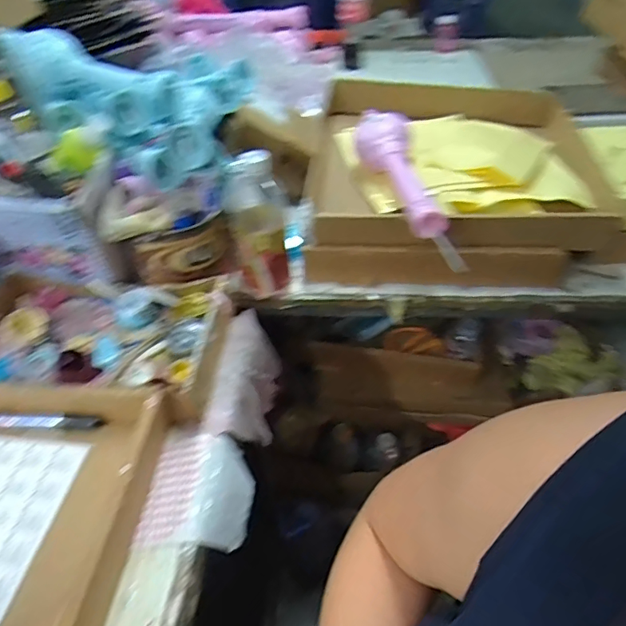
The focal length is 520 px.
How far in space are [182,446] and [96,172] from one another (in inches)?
12.95

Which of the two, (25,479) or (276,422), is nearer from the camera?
(25,479)

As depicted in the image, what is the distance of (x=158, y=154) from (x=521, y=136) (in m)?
0.620

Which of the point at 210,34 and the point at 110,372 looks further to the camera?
the point at 210,34

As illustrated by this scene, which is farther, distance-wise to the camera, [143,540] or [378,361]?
[378,361]

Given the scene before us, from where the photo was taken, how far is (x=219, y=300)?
0.624 metres

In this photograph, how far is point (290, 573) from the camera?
1.080 m

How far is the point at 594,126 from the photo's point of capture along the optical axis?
105.2 centimetres

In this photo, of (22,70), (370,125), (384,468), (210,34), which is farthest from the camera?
(210,34)

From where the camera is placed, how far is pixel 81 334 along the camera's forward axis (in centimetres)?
66.3

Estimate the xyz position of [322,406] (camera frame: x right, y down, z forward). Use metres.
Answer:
(0.018, 0.171, 0.957)

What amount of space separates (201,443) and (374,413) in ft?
1.577

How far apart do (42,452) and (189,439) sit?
146 millimetres

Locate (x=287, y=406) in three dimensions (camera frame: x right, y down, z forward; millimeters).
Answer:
(-48, 174, 964)

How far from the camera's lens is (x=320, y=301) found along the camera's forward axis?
2.325 feet

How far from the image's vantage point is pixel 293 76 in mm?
1049

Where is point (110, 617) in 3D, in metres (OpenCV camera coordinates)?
(-0.164, 0.246, 0.422)

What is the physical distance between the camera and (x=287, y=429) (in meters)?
0.963

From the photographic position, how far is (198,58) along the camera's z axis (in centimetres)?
84.4

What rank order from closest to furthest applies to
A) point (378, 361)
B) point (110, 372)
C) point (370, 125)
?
point (110, 372) → point (370, 125) → point (378, 361)

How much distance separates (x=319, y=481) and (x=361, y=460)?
12.0 centimetres

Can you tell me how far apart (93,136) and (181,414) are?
1.085 feet

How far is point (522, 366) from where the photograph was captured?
43.30 inches
